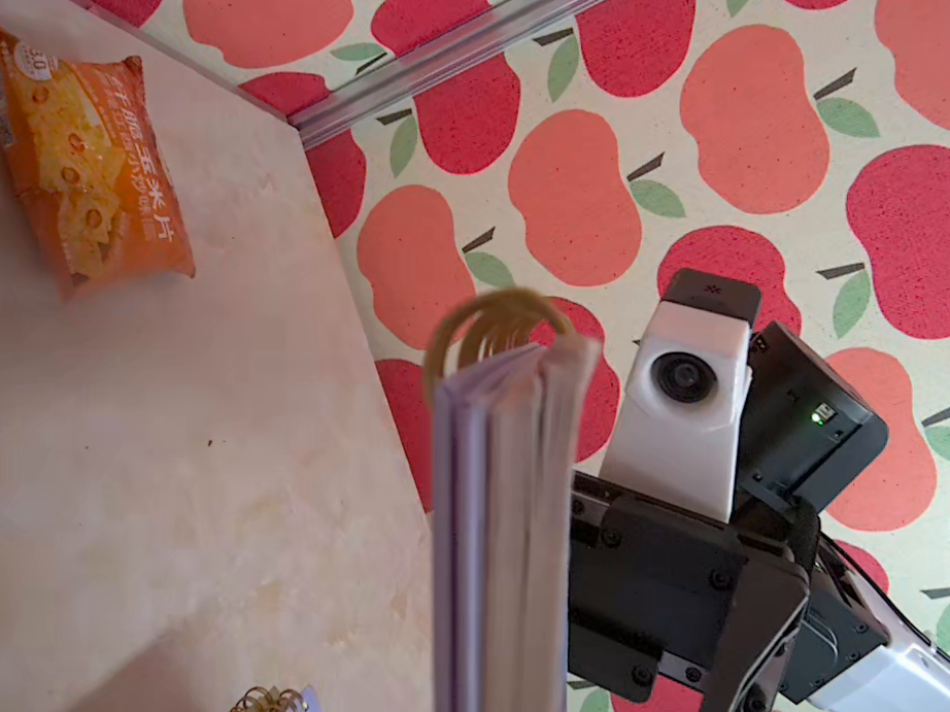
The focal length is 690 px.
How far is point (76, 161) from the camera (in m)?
0.355
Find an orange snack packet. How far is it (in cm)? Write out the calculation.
Location: (95, 191)
Edges: (7, 161), (149, 123)
Apparent size = √((149 − 7)² + (161 − 123)²) = 147 px
Physical size ≈ 8.3 cm
Distance = focal length × physical size / apparent size = 690 × 8.3 / 147 = 39.0 cm
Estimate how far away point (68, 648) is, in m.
0.311
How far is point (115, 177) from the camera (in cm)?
37.6
